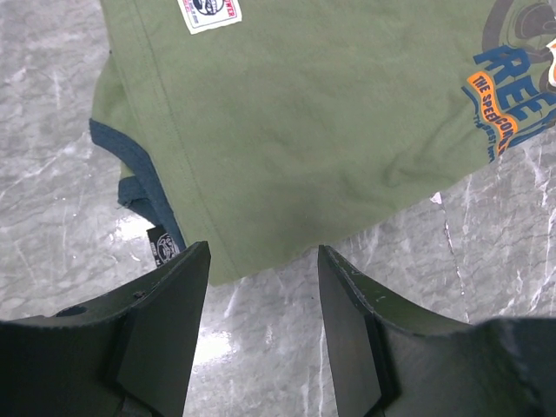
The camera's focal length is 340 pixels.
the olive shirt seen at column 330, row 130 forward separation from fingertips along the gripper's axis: 5.1 in
